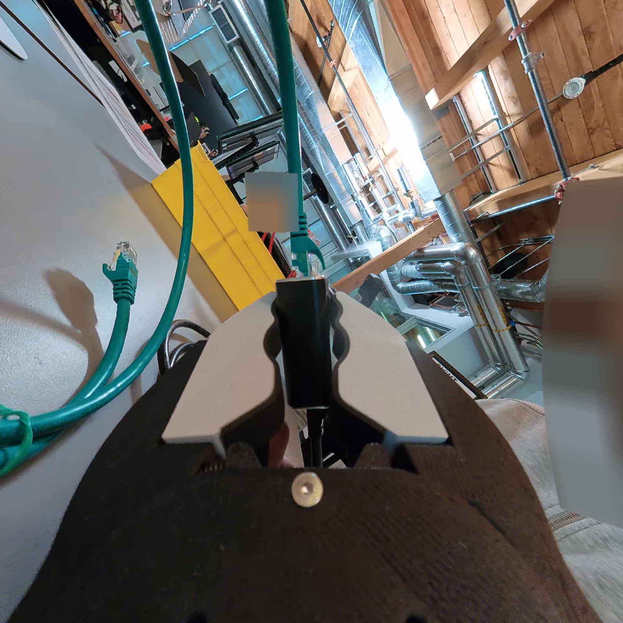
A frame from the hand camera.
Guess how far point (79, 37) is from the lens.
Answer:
About 1691 mm.
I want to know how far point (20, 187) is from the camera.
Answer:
About 141 mm from the camera.
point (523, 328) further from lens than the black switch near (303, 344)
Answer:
yes
